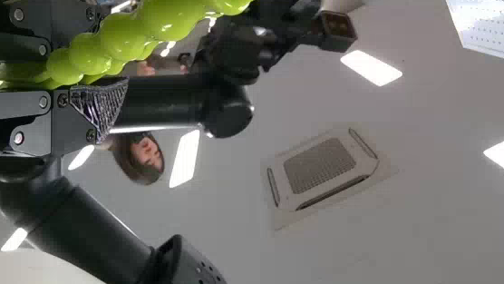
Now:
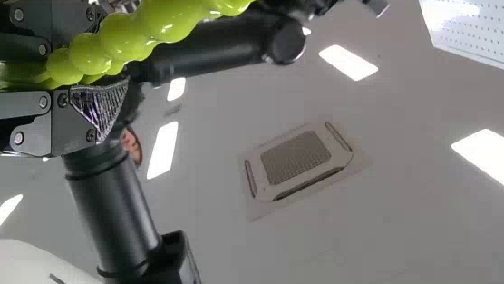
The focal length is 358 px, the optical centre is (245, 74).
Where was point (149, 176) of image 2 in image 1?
[171, 185]
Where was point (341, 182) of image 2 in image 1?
[366, 191]
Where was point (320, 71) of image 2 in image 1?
[342, 76]
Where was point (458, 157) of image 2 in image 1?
[490, 164]
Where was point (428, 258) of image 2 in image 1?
[462, 271]
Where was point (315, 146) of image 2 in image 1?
[339, 154]
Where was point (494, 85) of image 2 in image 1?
out of view
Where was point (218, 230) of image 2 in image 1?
[240, 239]
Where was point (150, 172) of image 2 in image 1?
[173, 181]
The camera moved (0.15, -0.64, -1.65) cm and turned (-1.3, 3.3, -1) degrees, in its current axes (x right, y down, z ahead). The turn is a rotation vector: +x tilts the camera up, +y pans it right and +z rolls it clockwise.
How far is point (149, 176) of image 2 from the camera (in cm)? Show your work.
In image 1: (171, 185)
Lens distortion: small
Without the rotation = (171, 185) rotated by (1.3, -3.3, 1) degrees = (148, 176)
Disparity in x = 148 - 149 = -1 px, too small to triangulate
Depth ≈ 358.8 cm
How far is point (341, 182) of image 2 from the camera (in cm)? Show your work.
In image 1: (366, 191)
Lens distortion: small
Without the rotation = (366, 191) rotated by (1.3, -3.3, 1) degrees = (341, 182)
Disparity in x = 341 - 341 = 0 px, too small to triangulate
Depth ≈ 247.0 cm
